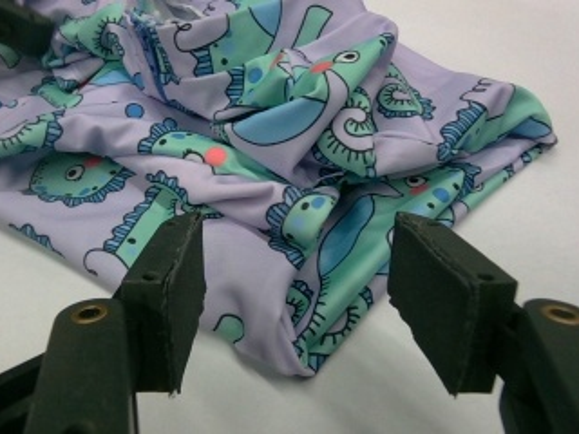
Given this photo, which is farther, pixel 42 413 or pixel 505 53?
pixel 505 53

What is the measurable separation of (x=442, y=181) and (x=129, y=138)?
0.126 m

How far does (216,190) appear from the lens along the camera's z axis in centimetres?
14.0

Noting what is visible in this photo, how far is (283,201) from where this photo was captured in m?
0.135

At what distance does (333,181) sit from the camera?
152 millimetres

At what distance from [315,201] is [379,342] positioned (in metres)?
0.049

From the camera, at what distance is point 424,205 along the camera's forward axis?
0.498 feet

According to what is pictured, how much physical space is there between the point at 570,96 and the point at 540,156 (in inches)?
2.10

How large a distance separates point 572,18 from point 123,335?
320mm

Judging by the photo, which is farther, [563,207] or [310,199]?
[563,207]

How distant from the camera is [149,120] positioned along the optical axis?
6.55 inches

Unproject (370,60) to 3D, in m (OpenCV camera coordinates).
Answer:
(0.030, -0.059, 0.149)

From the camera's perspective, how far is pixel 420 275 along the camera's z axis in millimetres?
86

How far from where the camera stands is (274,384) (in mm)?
117

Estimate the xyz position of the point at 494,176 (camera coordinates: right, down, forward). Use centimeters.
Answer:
(8.5, -1.7, 16.8)

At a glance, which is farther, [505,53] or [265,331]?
[505,53]

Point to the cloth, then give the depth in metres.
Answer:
(261, 154), 0.146 metres

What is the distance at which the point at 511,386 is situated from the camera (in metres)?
0.069
